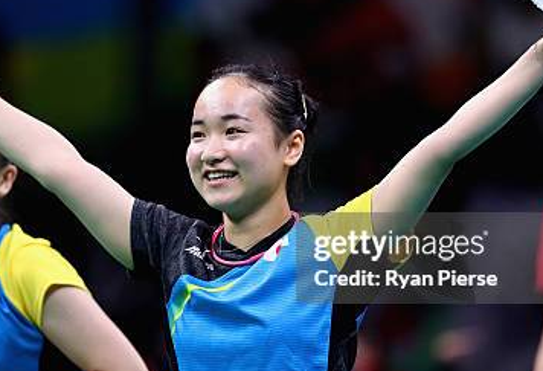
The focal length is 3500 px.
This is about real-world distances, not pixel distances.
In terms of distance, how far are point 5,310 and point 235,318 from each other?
1600mm

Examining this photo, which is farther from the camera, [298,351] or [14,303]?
[14,303]

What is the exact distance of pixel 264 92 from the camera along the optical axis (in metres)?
8.97

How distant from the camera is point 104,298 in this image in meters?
19.8

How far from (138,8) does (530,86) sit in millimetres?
12316

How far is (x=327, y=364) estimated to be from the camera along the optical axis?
27.9ft

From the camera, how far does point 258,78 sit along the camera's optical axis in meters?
9.02

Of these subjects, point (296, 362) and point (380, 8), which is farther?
point (380, 8)

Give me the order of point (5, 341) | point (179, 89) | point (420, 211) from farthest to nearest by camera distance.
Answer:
1. point (179, 89)
2. point (5, 341)
3. point (420, 211)

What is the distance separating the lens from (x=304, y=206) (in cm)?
1887

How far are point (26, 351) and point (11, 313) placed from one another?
0.13m

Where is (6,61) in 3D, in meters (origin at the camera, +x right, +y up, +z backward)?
(-1.50, 0.70, -19.86)

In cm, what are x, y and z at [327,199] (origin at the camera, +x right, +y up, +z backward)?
(31, -8, -1979)

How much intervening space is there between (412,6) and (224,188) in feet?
38.8

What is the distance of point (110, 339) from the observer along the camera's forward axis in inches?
387

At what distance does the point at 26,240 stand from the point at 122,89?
33.2ft

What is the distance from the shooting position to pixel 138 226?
900 centimetres

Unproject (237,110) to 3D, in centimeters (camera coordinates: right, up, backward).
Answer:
(-9, 19, -883)

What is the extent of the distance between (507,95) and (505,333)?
38.4 ft

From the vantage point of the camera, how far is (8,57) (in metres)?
20.0

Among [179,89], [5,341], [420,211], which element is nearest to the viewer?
[420,211]

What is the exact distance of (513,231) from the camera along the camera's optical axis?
13.2 m

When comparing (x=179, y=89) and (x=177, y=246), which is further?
(x=179, y=89)
